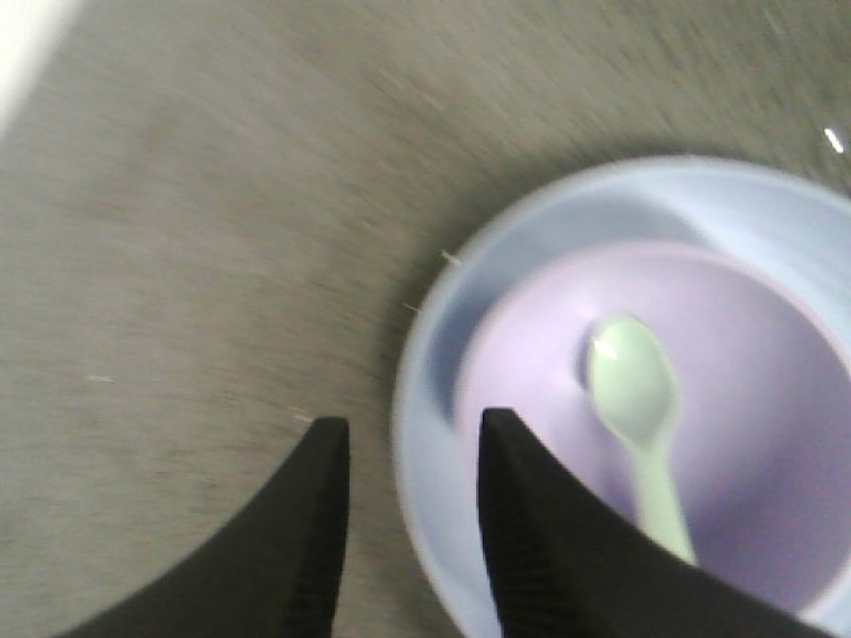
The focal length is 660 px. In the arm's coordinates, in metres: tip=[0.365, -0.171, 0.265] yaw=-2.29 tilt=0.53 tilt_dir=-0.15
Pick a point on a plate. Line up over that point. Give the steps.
Plate: pixel (758, 215)
Spot straight below the gripper: (525, 384)
Gap right in the picture ≈ 0.091 m
Gap up in the picture ≈ 0.069 m
Picture right, in the arm's axes = (cos(yaw), sin(yaw)) = (cos(-2.29), sin(-2.29)) = (-0.659, -0.752)
Picture up, in the arm's axes = (-sin(yaw), cos(yaw)) = (0.752, -0.659)
Move = gap right * picture right + gap up * picture up = 0.091 * (-0.659, -0.752) + 0.069 * (0.752, -0.659) = (-0.008, -0.114) m
Target = tip + move = (0.365, -0.171) + (-0.008, -0.114) = (0.357, -0.285) m
Length of the move = sqrt((-0.008)^2 + (-0.114)^2) = 0.114 m
Lined up already (within 0.02 m)? 0.114 >= 0.02, so no
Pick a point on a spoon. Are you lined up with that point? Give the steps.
Spoon: pixel (630, 378)
Spot straight below the gripper: (525, 384)
Gap right in the picture ≈ 0.043 m
Gap up in the picture ≈ 0.003 m
Picture right, in the arm's axes = (cos(yaw), sin(yaw)) = (cos(-2.29), sin(-2.29)) = (-0.659, -0.752)
Picture up, in the arm's axes = (-sin(yaw), cos(yaw)) = (0.752, -0.659)
Move = gap right * picture right + gap up * picture up = 0.043 * (-0.659, -0.752) + 0.003 * (0.752, -0.659) = (-0.026, -0.034) m
Target = tip + move = (0.365, -0.171) + (-0.026, -0.034) = (0.339, -0.205) m
Length of the move = sqrt((-0.026)^2 + (-0.034)^2) = 0.043 m
Lined up (within 0.02 m)? 0.043 >= 0.02, so no
